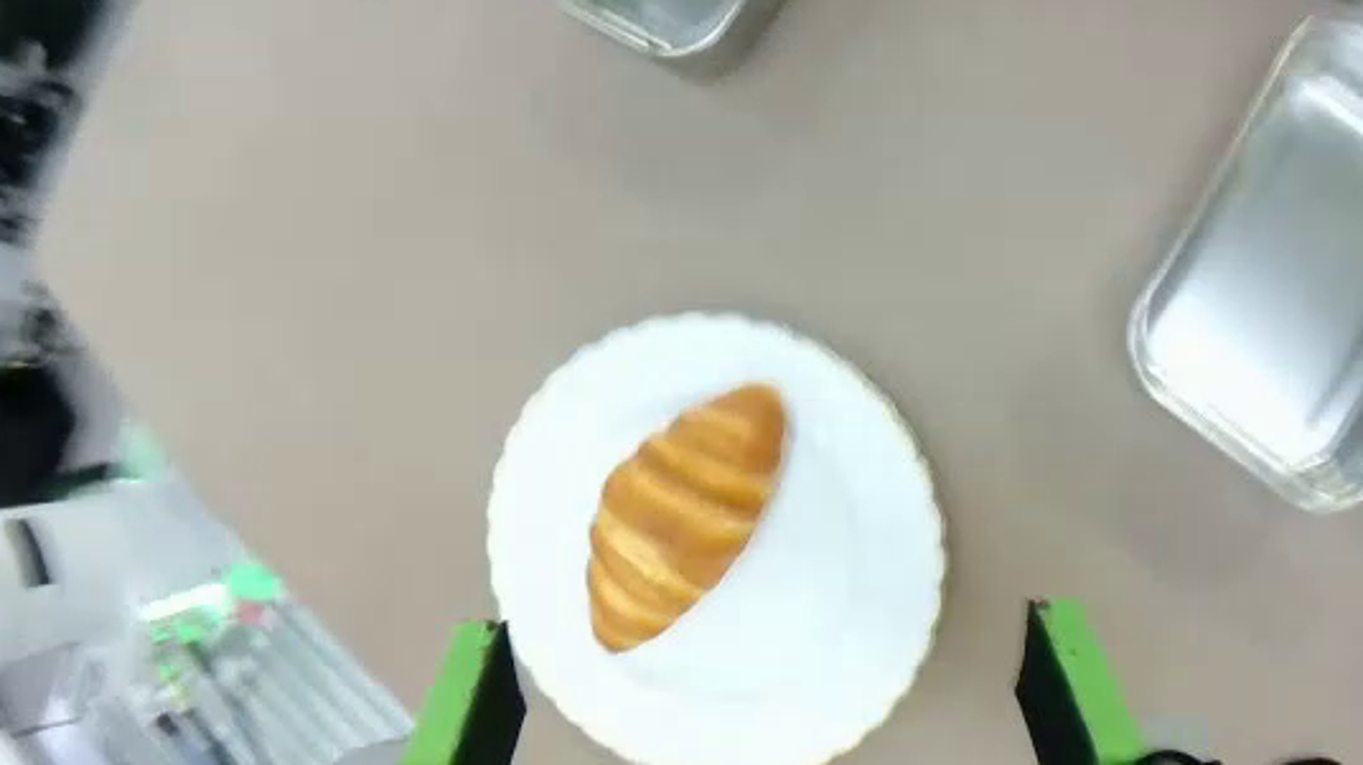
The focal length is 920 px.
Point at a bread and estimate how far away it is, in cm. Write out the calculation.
Location: (682, 484)
Edges: (590, 601), (785, 407)
Size in pixels = √((785 - 590)² + (601 - 407)²) = 275 px
Real size ≈ 12.8 cm
Distance = focal length × real size / size in pixels = 920 × 12.8 / 275 = 42.8 cm
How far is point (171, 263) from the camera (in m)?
0.546
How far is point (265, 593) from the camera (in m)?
0.690
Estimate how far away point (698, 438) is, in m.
0.403
